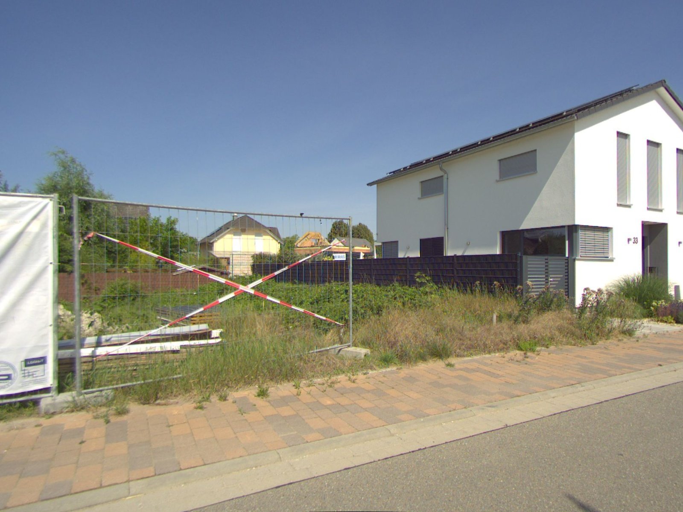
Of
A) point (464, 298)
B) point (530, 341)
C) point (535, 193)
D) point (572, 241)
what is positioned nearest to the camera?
point (530, 341)

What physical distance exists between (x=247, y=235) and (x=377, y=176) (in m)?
35.5

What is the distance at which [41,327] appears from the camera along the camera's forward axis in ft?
13.0

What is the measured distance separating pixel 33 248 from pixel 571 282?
12626 millimetres

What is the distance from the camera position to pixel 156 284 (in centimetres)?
3024

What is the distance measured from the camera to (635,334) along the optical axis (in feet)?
26.2

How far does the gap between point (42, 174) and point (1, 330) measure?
3260 centimetres

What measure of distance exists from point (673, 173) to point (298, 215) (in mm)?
16384

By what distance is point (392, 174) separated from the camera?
66.3 ft

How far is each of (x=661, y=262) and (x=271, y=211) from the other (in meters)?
15.4

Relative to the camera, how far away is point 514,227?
14191 millimetres

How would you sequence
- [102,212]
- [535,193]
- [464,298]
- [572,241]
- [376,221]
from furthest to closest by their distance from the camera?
[102,212] → [376,221] → [535,193] → [572,241] → [464,298]

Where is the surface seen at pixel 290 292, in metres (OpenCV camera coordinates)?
(-2.00, 1.38, 16.54)

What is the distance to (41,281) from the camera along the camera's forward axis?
398 centimetres

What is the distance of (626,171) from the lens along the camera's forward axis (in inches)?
538

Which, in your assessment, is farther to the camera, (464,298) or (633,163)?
(633,163)

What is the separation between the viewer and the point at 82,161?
103ft

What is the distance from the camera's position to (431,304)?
9.05 meters

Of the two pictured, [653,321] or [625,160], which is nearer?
[653,321]

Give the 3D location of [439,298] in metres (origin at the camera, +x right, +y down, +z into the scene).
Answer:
(2.35, 0.96, 9.92)

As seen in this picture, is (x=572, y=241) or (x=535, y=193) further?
(x=535, y=193)

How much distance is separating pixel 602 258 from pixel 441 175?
684 cm

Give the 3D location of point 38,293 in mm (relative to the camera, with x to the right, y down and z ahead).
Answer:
(-2764, 332, 3951)
